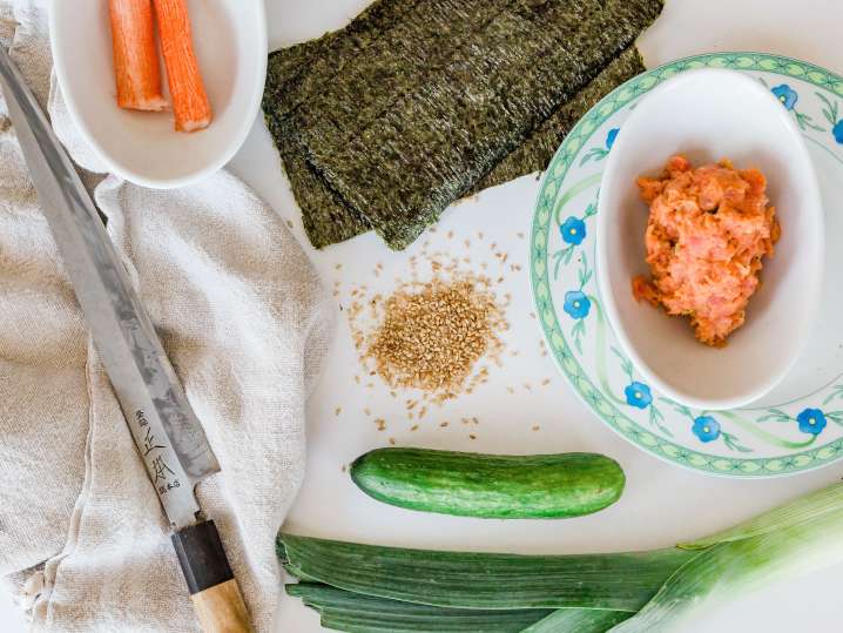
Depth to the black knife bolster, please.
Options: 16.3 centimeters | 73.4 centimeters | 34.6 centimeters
73.4 centimeters
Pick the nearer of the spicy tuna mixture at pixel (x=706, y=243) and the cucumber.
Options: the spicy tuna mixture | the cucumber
the spicy tuna mixture
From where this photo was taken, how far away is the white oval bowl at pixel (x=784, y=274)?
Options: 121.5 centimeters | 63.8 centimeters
63.8 centimeters
